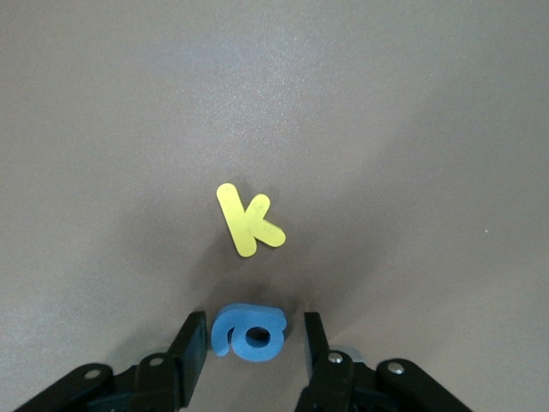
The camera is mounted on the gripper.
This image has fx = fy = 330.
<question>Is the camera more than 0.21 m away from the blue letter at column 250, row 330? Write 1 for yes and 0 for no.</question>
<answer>0</answer>
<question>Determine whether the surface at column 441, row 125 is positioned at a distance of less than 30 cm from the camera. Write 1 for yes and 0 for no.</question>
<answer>1</answer>
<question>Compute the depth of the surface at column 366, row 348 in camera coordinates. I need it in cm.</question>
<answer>The surface at column 366, row 348 sits about 16.0 cm away.</answer>
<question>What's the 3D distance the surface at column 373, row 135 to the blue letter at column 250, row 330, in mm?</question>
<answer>Estimated: 107 mm.</answer>
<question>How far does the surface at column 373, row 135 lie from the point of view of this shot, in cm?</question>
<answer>Somewhere near 15.2 cm.</answer>
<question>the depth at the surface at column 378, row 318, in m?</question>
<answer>Estimated at 0.159 m.</answer>
